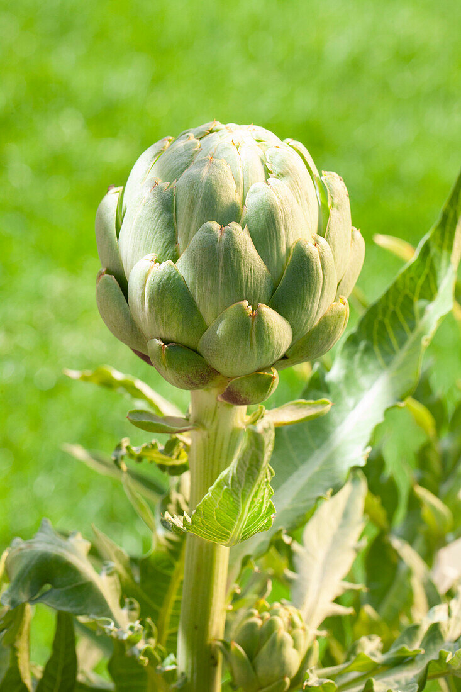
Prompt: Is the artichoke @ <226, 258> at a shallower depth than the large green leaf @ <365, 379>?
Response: Yes.

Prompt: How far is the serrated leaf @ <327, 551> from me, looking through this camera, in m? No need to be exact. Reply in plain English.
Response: The serrated leaf @ <327, 551> sits 0.58 m from the camera.

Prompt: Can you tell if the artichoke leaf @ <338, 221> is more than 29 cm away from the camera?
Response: Yes.

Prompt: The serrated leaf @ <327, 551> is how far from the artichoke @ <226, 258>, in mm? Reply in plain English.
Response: A straight line from the artichoke @ <226, 258> to the serrated leaf @ <327, 551> would be 207 mm long.

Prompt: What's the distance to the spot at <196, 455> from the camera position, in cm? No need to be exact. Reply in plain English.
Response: In camera coordinates, the spot at <196, 455> has a depth of 48 cm.

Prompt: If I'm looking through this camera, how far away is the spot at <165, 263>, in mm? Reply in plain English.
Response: From the viewpoint of this photo, the spot at <165, 263> is 429 mm away.

